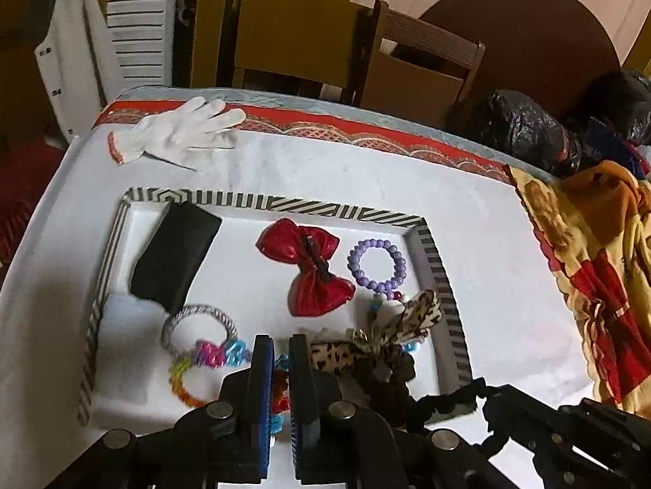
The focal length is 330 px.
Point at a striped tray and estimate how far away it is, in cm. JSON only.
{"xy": [262, 207], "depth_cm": 34.0}
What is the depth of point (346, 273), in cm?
34.1
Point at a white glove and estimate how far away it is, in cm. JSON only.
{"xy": [184, 136], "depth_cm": 40.5}
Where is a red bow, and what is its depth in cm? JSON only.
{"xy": [307, 246], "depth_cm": 32.7}
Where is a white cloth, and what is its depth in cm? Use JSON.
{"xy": [76, 58], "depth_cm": 60.6}
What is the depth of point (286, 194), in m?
0.390
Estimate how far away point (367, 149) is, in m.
0.484
